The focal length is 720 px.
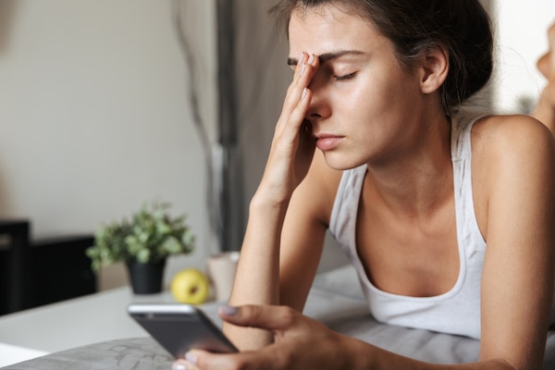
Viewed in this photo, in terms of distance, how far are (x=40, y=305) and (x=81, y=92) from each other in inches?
41.3

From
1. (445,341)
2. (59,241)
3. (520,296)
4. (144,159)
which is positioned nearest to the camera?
(520,296)

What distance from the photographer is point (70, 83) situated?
127 inches

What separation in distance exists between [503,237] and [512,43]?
2.28 meters

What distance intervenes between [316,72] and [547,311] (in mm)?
495

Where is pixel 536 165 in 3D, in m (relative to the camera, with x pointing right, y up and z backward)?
(0.40, 0.03, -1.10)

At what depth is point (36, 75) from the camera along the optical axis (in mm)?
3077

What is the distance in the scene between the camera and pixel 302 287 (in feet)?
4.36

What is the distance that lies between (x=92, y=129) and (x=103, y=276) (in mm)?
691

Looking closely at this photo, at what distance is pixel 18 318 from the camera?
5.60ft

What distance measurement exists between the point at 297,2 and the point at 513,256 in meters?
0.54

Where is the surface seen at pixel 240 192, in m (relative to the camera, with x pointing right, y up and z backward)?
(-0.20, -0.04, -3.95)

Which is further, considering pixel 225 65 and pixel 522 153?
pixel 225 65

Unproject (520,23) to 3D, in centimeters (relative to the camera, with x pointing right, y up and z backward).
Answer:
(106, 71, -314)

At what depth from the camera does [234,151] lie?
3957mm

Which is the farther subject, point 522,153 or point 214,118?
point 214,118

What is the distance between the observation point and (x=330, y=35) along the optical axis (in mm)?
1114

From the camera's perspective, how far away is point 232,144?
397cm

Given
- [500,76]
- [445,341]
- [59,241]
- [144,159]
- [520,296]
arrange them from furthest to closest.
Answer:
[144,159] → [59,241] → [500,76] → [445,341] → [520,296]

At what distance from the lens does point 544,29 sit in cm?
317

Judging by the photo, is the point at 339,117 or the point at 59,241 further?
the point at 59,241

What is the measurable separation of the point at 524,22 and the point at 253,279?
8.02 ft

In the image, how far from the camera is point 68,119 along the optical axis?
10.6 ft
